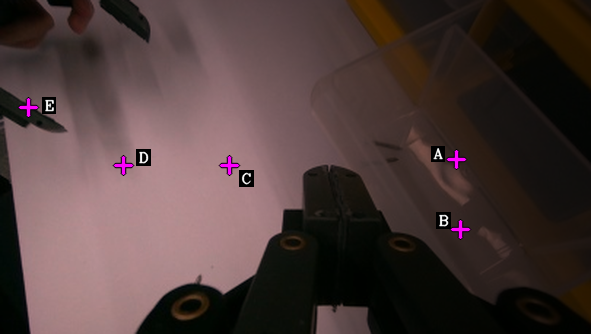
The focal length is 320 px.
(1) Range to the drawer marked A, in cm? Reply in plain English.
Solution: Estimated at 23.0 centimetres.
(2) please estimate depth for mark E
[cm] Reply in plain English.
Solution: 20.8 centimetres from the camera.
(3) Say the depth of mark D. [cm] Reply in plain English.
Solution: Mark D sits about 25.9 centimetres away.
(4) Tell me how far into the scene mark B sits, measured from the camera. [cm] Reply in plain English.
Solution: I'd say 21.4 centimetres.
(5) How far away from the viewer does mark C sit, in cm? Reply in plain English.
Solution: That's 24.8 centimetres.
